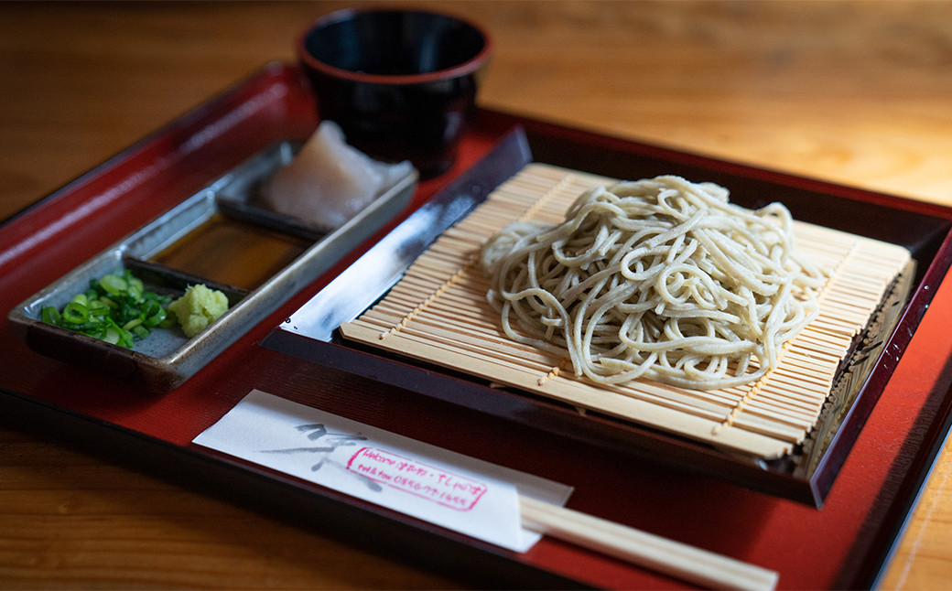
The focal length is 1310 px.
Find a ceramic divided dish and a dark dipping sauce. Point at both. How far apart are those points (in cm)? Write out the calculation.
Ceramic divided dish: at (175, 274), depth: about 54.0 cm
Dark dipping sauce: at (232, 252), depth: about 57.5 cm
Difference across the image: about 2.0 cm
Depth difference = 57.5 - 54.0 = 3.5 cm
Straight-line distance = sqrt(difference across the image^2 + depth difference^2) = sqrt(2.0^2 + 3.5^2) = 4.0 cm
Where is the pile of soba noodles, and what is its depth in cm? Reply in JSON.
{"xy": [655, 284], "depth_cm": 49.0}
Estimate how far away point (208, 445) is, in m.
0.468
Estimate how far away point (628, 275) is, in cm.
49.2
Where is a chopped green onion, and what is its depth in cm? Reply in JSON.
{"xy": [113, 310], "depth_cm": 51.8}
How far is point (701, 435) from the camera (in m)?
0.446
